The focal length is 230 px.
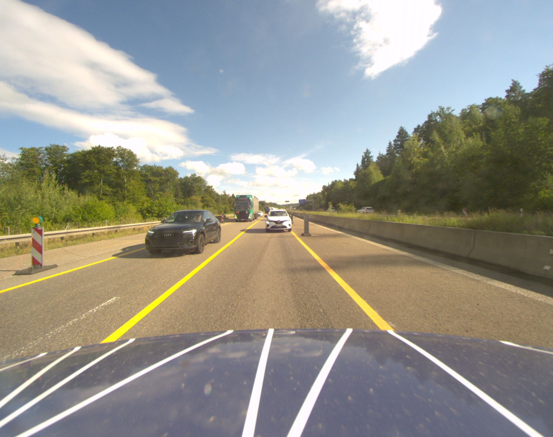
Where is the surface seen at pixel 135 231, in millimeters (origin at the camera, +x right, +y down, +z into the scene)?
(-10754, 1013, 17317)

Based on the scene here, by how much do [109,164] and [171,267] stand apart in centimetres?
7976

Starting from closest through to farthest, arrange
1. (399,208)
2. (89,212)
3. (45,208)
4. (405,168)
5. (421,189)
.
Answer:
(89,212), (45,208), (421,189), (405,168), (399,208)

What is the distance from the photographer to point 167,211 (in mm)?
37096

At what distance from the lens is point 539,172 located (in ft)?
87.3

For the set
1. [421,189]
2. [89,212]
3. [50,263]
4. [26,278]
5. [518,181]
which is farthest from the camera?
[421,189]

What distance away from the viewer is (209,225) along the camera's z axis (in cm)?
945

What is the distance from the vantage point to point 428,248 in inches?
325

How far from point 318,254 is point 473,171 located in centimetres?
3812

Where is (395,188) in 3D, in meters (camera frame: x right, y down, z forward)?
(27.20, -6.78, 53.47)

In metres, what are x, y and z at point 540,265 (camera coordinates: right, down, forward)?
(5.44, 0.96, 4.93)

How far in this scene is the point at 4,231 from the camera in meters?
16.1

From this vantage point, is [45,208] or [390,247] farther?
[45,208]

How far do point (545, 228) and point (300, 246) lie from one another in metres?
7.27

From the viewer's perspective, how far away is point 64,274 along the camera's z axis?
21.0ft

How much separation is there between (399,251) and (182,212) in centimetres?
3993

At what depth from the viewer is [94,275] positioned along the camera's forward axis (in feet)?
20.7

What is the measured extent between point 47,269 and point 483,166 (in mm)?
46283

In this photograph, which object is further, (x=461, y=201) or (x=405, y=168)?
(x=405, y=168)

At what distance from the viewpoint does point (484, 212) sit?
30.7 m

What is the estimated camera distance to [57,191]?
948 inches

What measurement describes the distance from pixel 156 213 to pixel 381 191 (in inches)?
2052

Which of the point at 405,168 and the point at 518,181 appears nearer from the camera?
the point at 518,181
